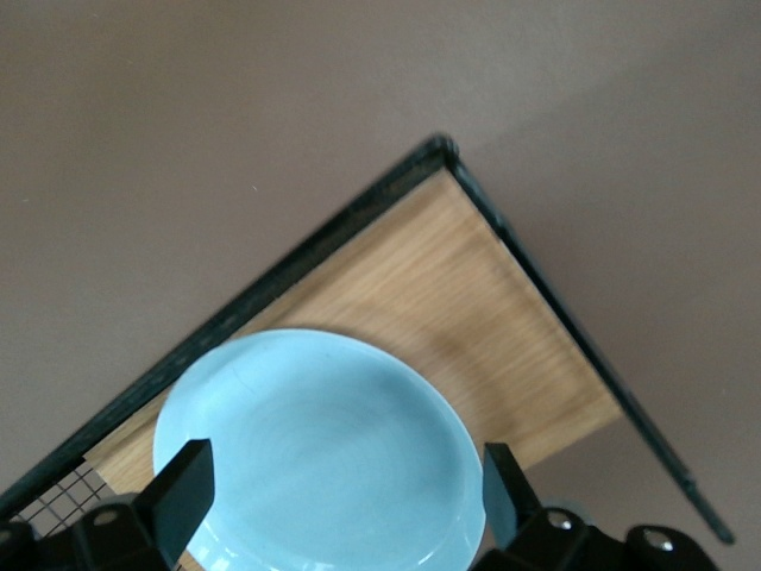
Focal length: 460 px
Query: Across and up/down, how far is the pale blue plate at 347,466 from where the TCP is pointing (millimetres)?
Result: I'd say 7 mm left and 44 mm down.
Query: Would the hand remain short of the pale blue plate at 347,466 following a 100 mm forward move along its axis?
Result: No.
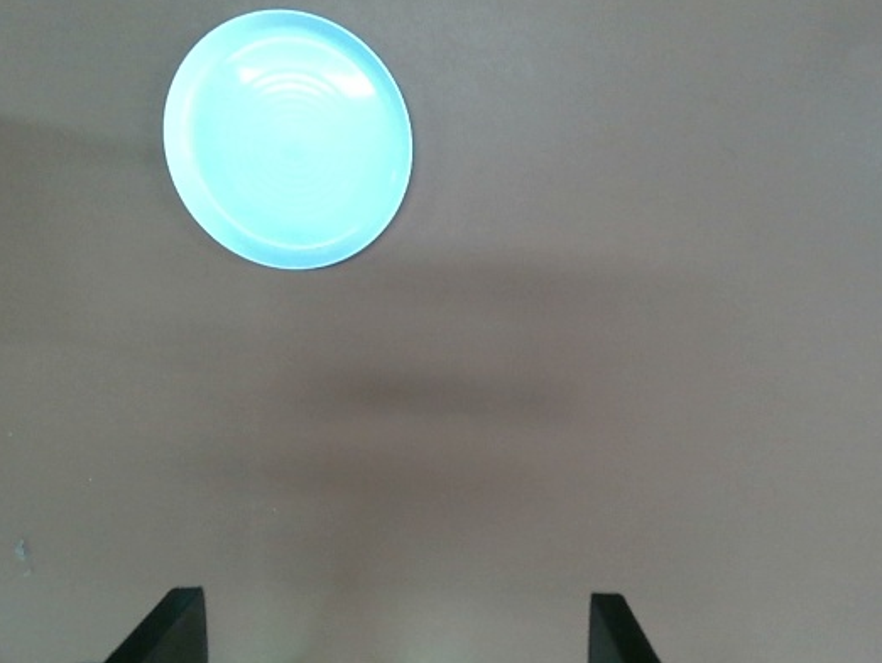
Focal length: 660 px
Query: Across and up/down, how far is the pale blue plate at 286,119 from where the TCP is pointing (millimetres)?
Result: I'd say 109 mm left and 212 mm up.
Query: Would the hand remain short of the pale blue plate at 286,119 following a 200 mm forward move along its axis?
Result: Yes.
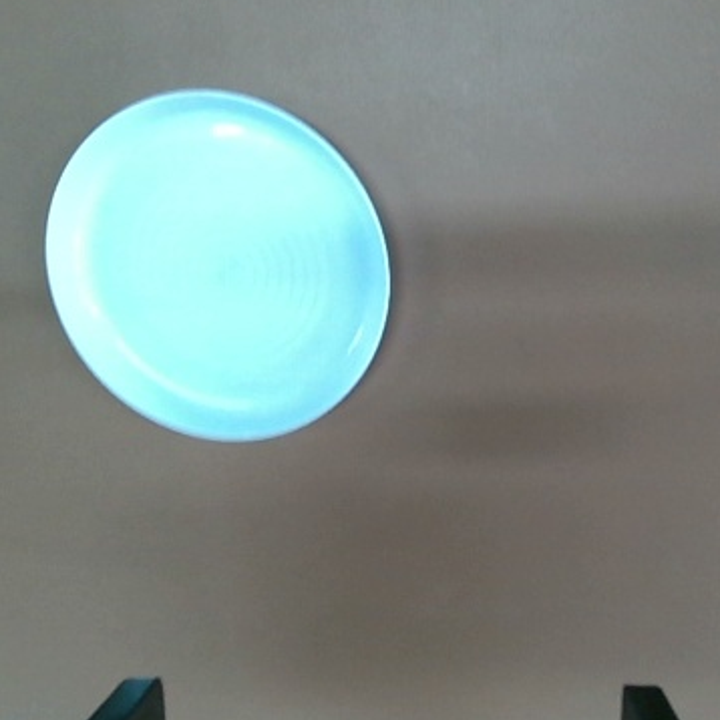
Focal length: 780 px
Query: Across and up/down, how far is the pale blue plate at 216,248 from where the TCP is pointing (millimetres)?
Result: I'd say 115 mm left and 123 mm up.
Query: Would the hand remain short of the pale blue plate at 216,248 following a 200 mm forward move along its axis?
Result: Yes.
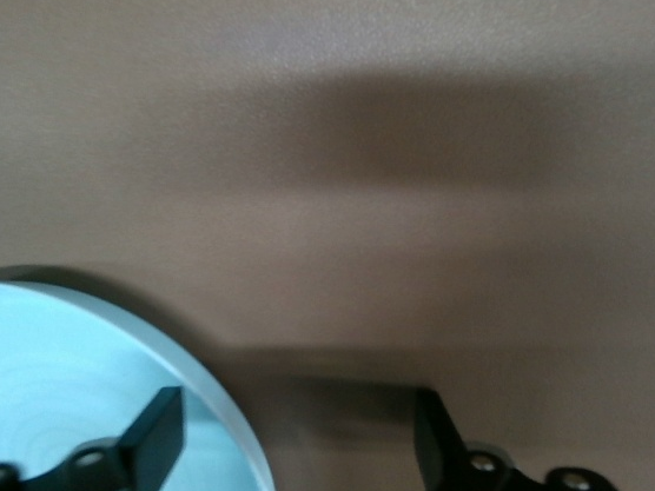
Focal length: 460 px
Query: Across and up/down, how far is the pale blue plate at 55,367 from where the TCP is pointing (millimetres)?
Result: I'd say 89 mm left and 14 mm up.
